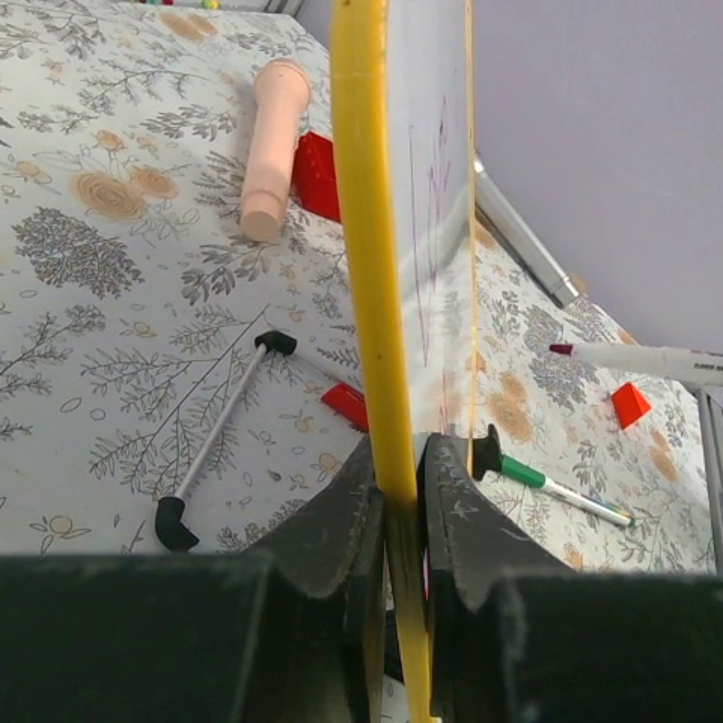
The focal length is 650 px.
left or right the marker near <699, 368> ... right
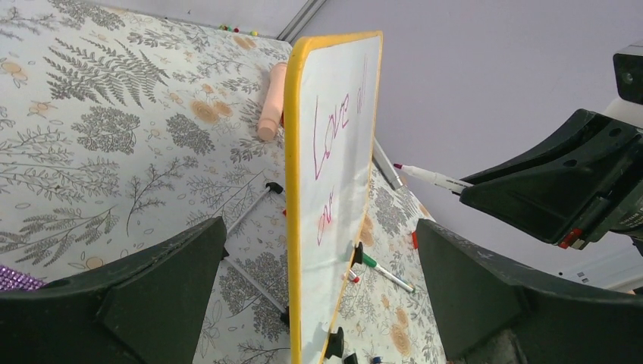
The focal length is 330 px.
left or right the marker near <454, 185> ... right
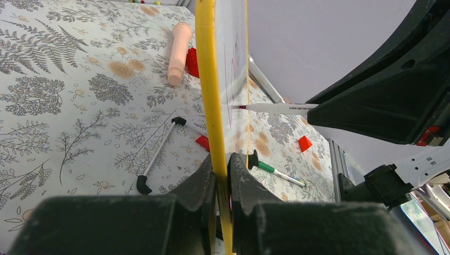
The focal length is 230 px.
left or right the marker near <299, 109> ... right
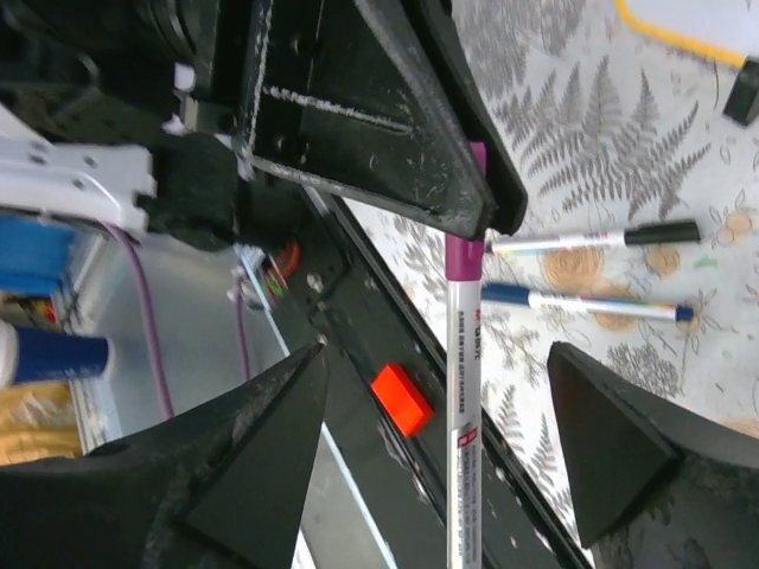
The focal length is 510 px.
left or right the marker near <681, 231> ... right
